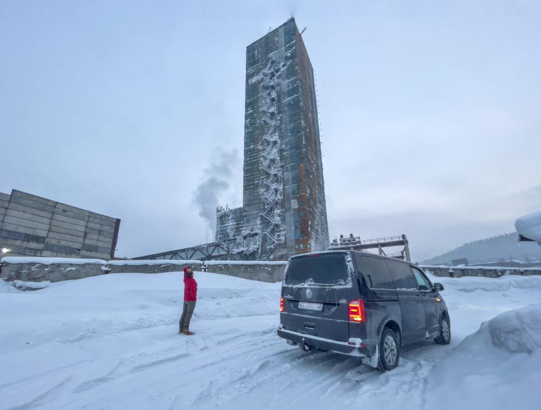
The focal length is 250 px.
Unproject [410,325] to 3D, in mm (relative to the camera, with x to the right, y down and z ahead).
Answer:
(2891, 2473, 4906)

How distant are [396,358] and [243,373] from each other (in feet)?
9.11

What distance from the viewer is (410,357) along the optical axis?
4917 mm

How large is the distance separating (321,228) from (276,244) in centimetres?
687

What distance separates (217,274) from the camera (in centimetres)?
1343

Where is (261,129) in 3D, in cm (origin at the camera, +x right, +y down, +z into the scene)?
(-103, -944, 3108)

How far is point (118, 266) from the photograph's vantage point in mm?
11806

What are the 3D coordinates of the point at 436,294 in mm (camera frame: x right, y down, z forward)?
(4274, 2310, 6121)

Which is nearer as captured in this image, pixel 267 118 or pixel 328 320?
pixel 328 320

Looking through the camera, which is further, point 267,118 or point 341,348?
point 267,118

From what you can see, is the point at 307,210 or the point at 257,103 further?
the point at 257,103

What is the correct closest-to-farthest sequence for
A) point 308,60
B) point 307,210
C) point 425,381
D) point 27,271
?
1. point 425,381
2. point 27,271
3. point 307,210
4. point 308,60

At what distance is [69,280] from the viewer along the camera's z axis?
10.4 m

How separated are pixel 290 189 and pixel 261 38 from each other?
23703mm

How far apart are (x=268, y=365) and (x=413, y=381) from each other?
2.40 meters

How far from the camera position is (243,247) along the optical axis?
26.8 m

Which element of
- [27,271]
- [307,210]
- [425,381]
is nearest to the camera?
[425,381]

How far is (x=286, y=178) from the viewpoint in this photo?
27.4m

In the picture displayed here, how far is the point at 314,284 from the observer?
4.60 meters

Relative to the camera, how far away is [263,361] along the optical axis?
460 cm

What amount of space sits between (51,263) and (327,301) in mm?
11309

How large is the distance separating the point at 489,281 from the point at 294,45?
32021 millimetres

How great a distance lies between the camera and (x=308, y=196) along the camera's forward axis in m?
26.2
